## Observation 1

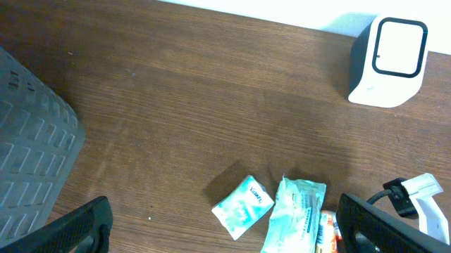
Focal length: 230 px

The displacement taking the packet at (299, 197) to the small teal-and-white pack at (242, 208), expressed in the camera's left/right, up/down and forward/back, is 79 millimetres left, 16 millimetres down and 2 millimetres forward.
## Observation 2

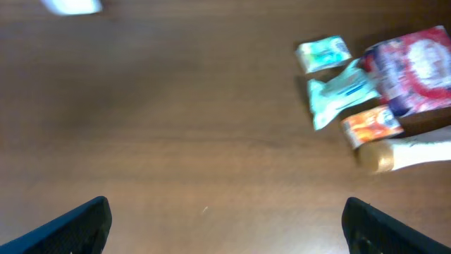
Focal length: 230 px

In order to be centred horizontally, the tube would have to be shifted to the left.
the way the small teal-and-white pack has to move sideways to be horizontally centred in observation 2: left.
